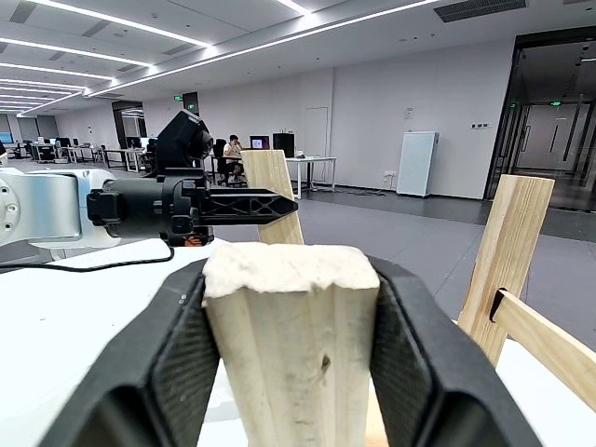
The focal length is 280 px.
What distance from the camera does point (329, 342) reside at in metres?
0.076

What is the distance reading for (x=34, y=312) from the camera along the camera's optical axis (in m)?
0.433

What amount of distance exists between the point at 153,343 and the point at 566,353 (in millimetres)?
242

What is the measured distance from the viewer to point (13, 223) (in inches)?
7.44

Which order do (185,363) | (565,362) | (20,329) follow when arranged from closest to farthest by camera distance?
(185,363), (565,362), (20,329)

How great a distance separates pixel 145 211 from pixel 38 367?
282 mm

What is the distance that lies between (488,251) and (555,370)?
0.090 metres

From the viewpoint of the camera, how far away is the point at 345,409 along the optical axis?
0.280ft

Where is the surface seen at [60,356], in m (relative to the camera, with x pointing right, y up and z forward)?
(-0.292, -0.143, 0.349)

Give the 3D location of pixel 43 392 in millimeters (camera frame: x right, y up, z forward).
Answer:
(-270, -162, 296)

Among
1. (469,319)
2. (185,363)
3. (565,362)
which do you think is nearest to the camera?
(185,363)

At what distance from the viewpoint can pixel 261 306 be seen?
0.231ft

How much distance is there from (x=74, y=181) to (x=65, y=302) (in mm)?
364

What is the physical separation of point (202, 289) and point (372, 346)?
0.159ft

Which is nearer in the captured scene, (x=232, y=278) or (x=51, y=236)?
(x=232, y=278)

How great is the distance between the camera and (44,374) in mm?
320

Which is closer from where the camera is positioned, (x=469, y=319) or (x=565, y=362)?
(x=565, y=362)

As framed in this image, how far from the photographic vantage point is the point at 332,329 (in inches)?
2.93

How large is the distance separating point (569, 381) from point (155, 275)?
59.1 centimetres

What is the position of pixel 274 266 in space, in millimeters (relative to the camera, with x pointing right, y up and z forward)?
(-6, -7, 76)

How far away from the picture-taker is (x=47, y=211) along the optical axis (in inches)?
7.80

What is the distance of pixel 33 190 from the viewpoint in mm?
193
